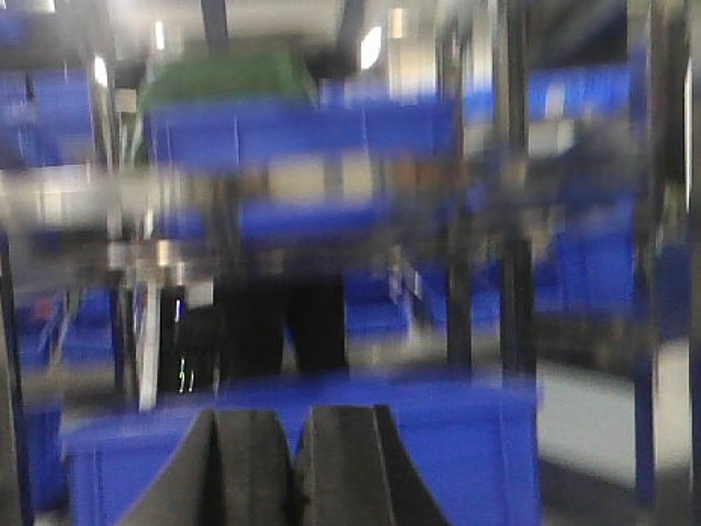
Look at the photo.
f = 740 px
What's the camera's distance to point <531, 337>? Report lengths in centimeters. I'd say 136.0 centimeters.
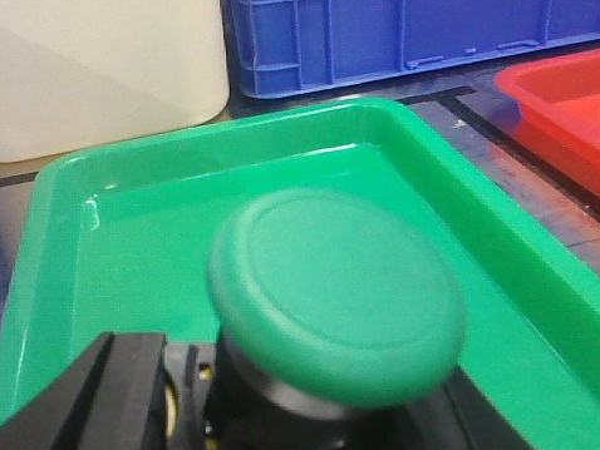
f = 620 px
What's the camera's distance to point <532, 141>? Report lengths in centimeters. I'd say 43.8 centimeters.
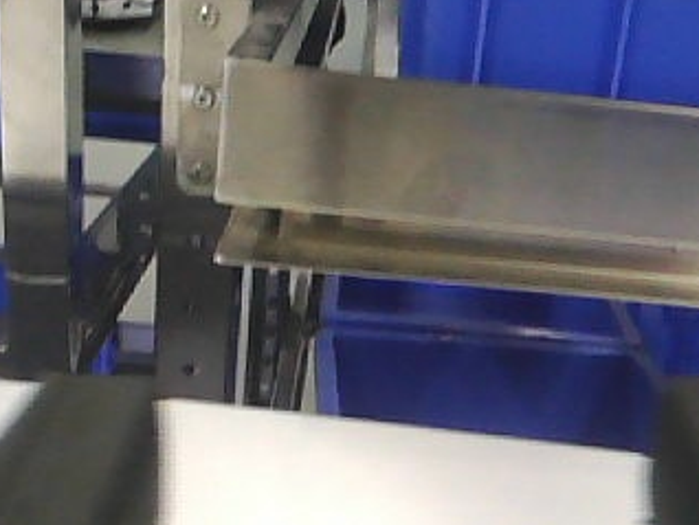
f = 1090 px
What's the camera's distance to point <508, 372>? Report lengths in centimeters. I'd say 114.1 centimeters.
